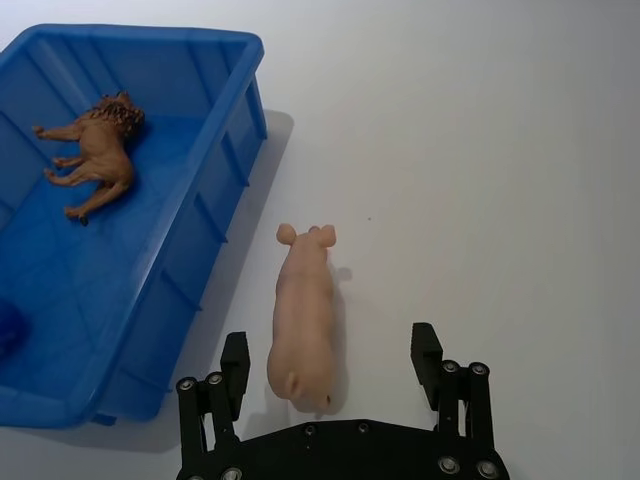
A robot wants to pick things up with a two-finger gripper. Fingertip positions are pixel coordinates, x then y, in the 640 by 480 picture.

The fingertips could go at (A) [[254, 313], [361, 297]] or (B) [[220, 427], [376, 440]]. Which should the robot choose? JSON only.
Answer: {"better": "A", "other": "slips"}

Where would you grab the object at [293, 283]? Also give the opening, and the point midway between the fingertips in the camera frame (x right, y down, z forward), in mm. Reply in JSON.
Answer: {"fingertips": [[260, 317], [357, 314]], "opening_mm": 49, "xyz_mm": [-5, 39, 202]}

